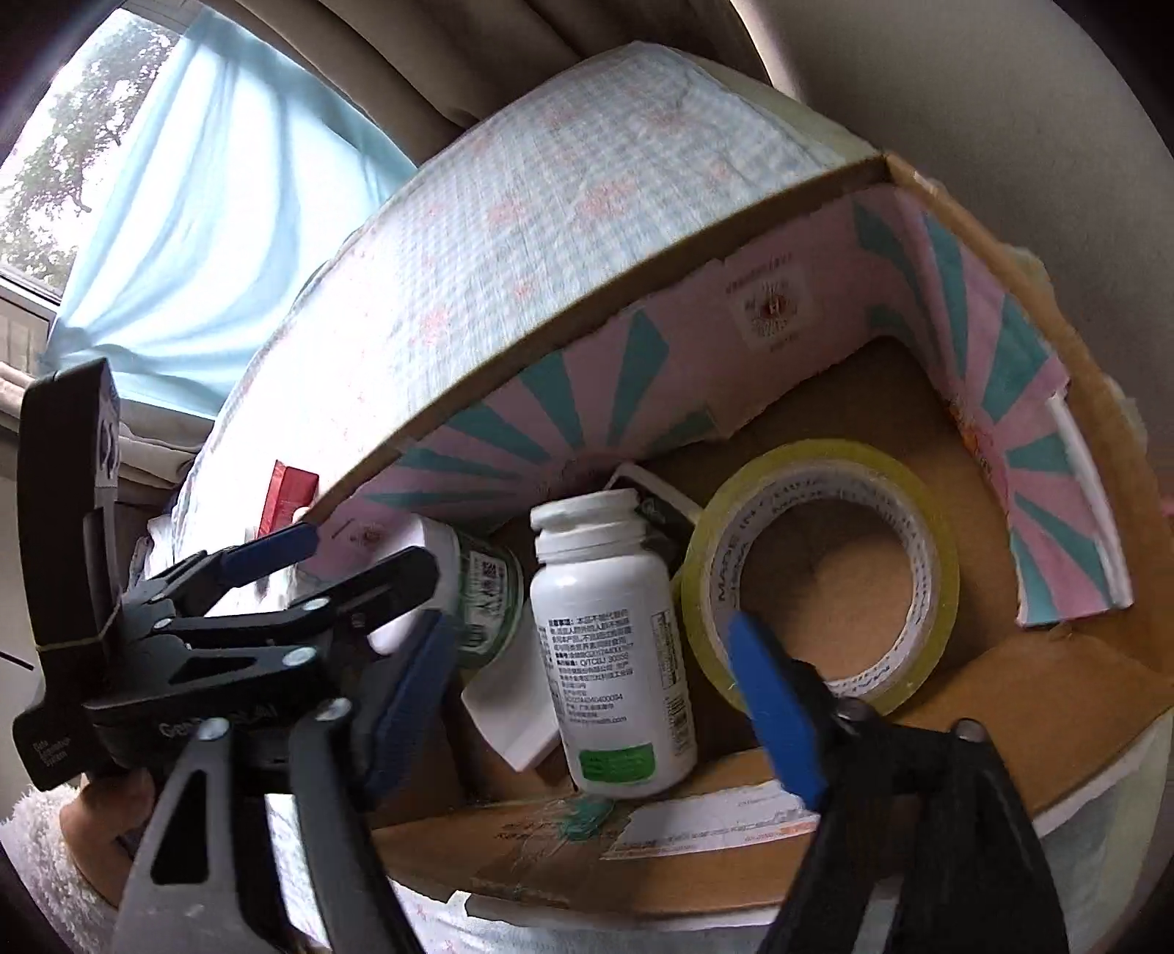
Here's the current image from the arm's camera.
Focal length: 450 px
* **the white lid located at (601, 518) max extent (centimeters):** 3
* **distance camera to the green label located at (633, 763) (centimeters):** 13
